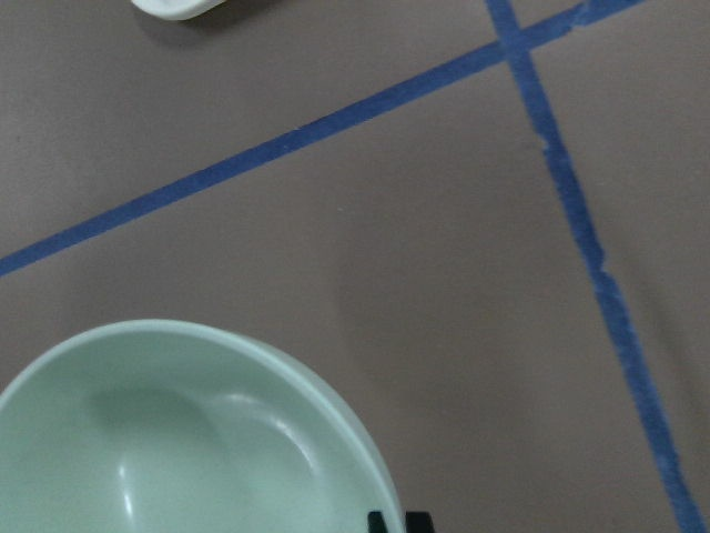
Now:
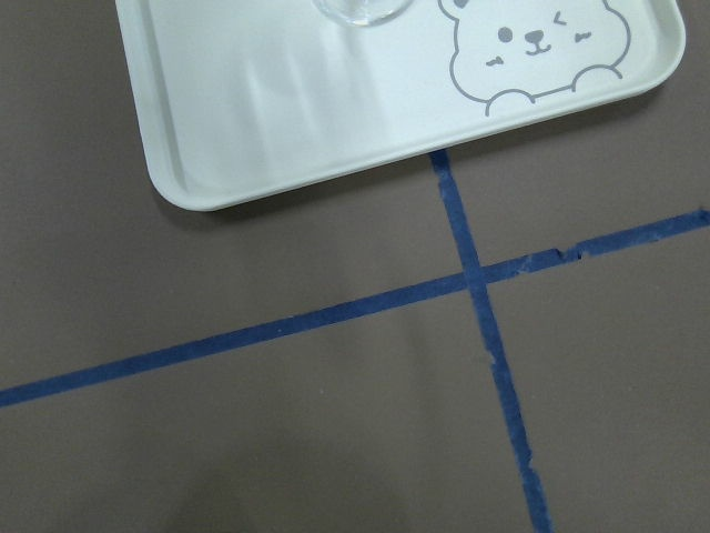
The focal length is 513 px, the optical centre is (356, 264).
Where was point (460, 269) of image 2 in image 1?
[495, 36]
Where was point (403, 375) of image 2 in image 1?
[432, 179]
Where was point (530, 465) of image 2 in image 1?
[604, 269]
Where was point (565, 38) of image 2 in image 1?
out of view
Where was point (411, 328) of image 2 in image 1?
[438, 120]
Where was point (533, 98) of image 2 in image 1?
out of view
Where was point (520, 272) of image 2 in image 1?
[574, 27]
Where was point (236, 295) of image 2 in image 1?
[235, 114]
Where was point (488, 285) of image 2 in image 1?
[532, 51]
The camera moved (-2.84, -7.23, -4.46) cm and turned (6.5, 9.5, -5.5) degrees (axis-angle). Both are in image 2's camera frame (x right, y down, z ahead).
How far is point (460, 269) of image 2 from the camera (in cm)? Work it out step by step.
In image 1: (495, 36)
Lens distortion: small
Without the rotation = (495, 36) rotated by (-6.5, -9.5, 5.5) degrees = (420, 118)
Disparity in y = 118 − 269 = -151 px
Pixels from centre = 118 − 264 = -146 px
Depth = (focal length × move down − pixels from centre × move ahead) / disparity = (513 × (-7.23) − (-146) × (-4.46)) / (-151) = (-3708.99 − 651.16) / (-151) = -4360.15 / (-151) = 28.9 cm
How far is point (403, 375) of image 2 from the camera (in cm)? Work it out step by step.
In image 1: (432, 179)
Lens distortion: small
Without the rotation = (432, 179) rotated by (-6.5, -9.5, 5.5) degrees = (351, 242)
Disparity in y = 242 − 375 = -133 px
Pixels from centre = 242 − 264 = -22 px
Depth = (focal length × move down − pixels from centre × move ahead) / disparity = (513 × (-7.23) − (-22) × (-4.46)) / (-133) = (-3708.99 − 98.12) / (-133) = -3807.11 / (-133) = 28.6 cm
